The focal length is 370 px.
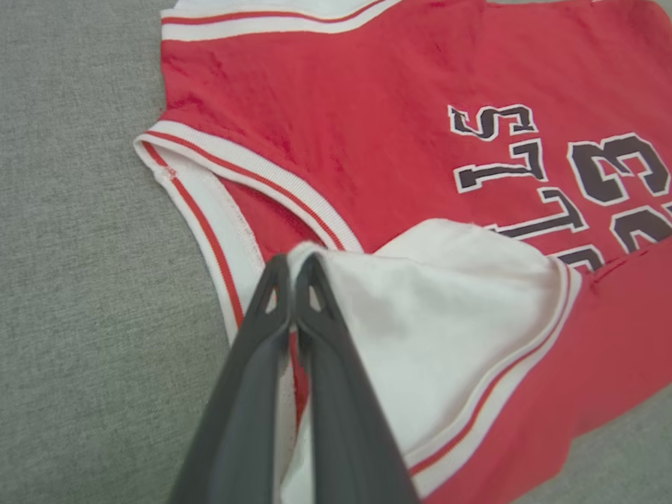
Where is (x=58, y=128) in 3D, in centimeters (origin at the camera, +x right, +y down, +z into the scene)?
(-12.6, -5.6, 14.8)

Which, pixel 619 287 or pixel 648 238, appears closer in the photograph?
pixel 619 287

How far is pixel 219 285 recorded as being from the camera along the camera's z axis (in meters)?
0.14

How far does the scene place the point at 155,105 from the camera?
0.17 meters

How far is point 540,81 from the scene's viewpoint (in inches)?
9.94

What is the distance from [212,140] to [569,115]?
8.68 inches

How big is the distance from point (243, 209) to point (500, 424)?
13.0 cm

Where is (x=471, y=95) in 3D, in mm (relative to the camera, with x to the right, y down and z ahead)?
(78, -91, 224)

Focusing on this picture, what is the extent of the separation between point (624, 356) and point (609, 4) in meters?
0.29

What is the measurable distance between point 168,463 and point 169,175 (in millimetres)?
112

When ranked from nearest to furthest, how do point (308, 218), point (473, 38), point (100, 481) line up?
point (100, 481)
point (308, 218)
point (473, 38)

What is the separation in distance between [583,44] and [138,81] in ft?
1.03

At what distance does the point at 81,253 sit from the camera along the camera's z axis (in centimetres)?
13.3

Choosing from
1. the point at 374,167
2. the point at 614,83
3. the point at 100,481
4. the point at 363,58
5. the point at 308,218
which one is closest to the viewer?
the point at 100,481

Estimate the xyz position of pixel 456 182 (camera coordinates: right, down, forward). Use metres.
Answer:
(0.060, -0.036, 0.195)

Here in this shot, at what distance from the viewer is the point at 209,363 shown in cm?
13.5

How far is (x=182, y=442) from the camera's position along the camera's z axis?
0.12 metres

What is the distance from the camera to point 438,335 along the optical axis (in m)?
0.15

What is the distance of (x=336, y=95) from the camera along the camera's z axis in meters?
0.19

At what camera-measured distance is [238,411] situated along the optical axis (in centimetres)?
6.0

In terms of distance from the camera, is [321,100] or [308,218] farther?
[321,100]

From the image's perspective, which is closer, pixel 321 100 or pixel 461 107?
pixel 321 100
